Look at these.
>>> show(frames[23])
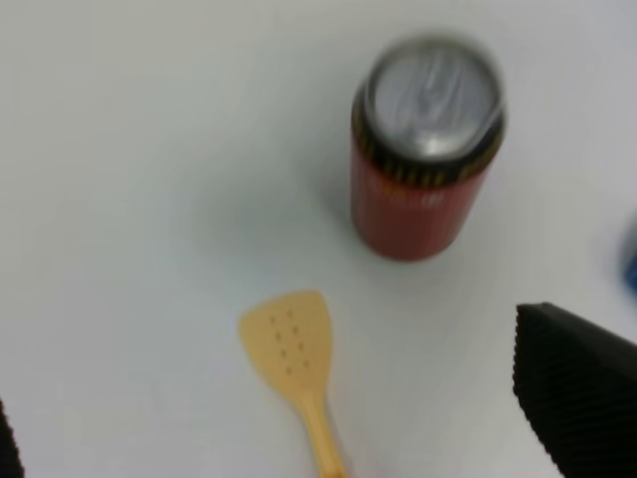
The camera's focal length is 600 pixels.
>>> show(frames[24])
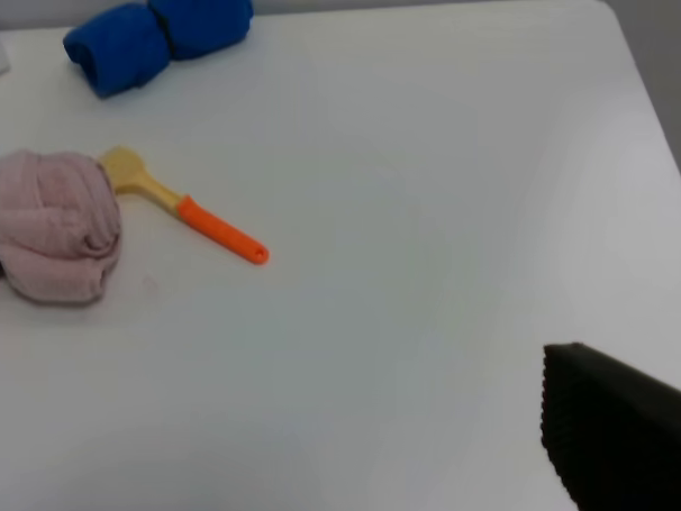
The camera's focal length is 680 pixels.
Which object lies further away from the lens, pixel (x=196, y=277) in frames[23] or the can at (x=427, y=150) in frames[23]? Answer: pixel (x=196, y=277) in frames[23]
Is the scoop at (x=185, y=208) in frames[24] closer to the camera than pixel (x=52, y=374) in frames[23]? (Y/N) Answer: N
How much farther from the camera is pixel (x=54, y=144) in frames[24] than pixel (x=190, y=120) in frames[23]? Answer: 121 millimetres
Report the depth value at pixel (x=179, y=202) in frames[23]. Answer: approximately 355 millimetres
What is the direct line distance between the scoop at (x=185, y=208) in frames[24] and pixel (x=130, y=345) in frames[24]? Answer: approximately 97 millimetres
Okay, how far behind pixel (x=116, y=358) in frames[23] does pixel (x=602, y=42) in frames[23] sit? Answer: approximately 57 millimetres
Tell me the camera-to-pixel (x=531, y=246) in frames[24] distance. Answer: approximately 437 millimetres
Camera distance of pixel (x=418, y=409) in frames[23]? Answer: approximately 316 millimetres
